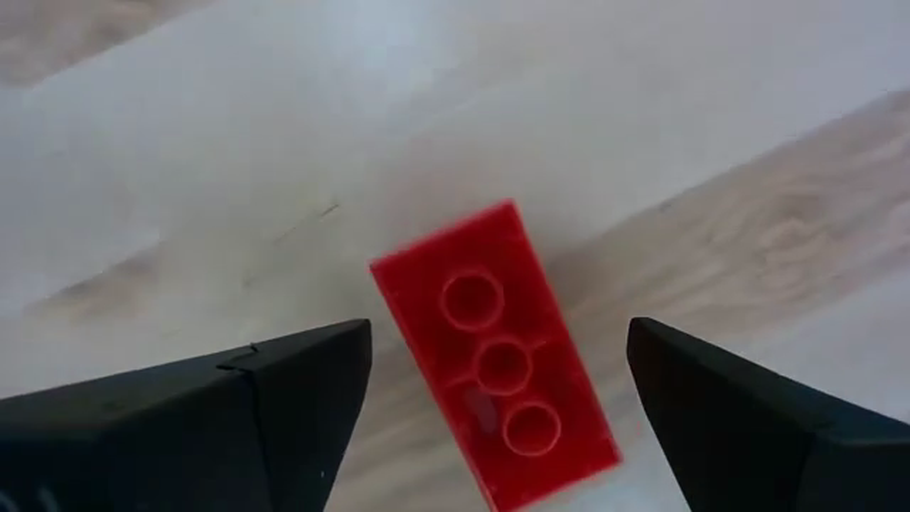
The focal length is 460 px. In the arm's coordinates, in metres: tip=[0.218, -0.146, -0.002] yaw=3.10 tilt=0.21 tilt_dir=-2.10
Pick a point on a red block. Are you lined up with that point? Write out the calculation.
Red block: at (495, 354)
Where the gripper would land: (502, 340)
Offset right in the image ≈ -0.003 m
Offset up in the image ≈ 0.000 m
Image right, in the arm's axes = (cos(yaw), sin(yaw)) = (cos(3.10), sin(3.10)) = (-0.999, 0.042)
Image up, in the arm's axes = (-sin(yaw), cos(yaw)) = (-0.042, -0.999)
Move = offset right · image right + offset up · image up = -0.003 · (-0.999, 0.042) + 0.000 · (-0.042, -0.999) = (0.003, 0.000) m
Goal = tip + move = (0.218, -0.146) + (0.003, 0.000) = (0.221, -0.146) m
Distance to move = √(0.003² + 0.000²) = 0.003 m
Lined up (within 0.02 m)? 0.003 < 0.02, so yes
